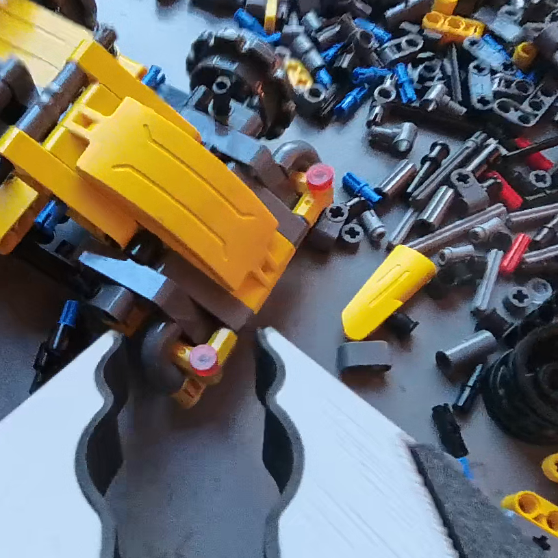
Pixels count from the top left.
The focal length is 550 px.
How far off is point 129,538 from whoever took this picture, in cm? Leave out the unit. 13.6
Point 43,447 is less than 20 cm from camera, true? Yes
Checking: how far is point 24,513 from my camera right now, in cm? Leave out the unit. 7.1
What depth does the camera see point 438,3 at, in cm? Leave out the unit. 25.0
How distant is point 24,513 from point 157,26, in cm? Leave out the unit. 21.6
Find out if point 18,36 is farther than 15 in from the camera No
